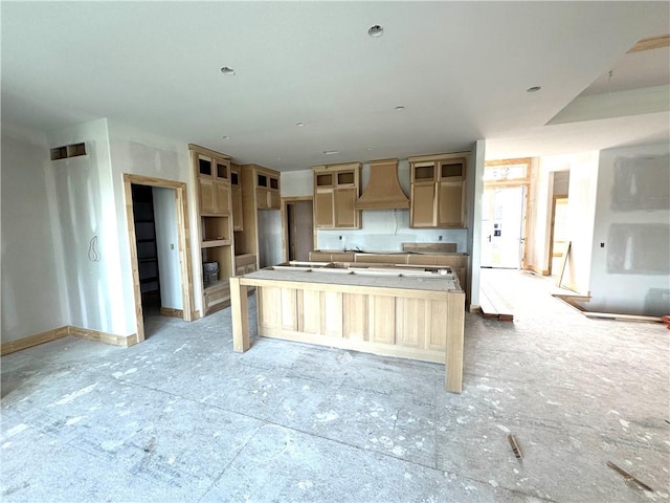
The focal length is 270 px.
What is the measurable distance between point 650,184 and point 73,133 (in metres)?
8.44

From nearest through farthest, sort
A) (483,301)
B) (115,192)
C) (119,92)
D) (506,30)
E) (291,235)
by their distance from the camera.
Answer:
(506,30), (119,92), (115,192), (483,301), (291,235)

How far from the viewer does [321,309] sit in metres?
3.21

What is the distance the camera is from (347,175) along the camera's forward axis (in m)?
5.79

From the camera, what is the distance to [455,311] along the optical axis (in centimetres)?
224

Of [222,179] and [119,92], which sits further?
[222,179]

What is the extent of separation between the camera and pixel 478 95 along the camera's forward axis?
2.70m

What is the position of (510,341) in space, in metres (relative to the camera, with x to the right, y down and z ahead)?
(2.09, 1.07, 3.28)

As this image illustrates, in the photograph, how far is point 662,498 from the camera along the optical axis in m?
1.40

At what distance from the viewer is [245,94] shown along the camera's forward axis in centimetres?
259

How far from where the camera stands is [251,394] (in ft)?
7.55

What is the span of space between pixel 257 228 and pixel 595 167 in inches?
250

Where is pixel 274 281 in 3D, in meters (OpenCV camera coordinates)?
(-0.64, 0.32, 2.90)

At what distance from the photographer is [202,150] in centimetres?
430

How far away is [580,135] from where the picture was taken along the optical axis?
4.05 metres

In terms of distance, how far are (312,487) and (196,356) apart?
2.07m

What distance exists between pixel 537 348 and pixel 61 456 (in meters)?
4.22

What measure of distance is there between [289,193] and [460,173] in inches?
144

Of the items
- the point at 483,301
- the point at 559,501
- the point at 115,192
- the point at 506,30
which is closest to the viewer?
the point at 559,501

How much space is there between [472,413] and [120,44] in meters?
3.58

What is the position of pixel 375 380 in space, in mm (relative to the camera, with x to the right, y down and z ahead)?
(365, 1172, 2484)

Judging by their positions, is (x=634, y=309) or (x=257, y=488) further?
(x=634, y=309)
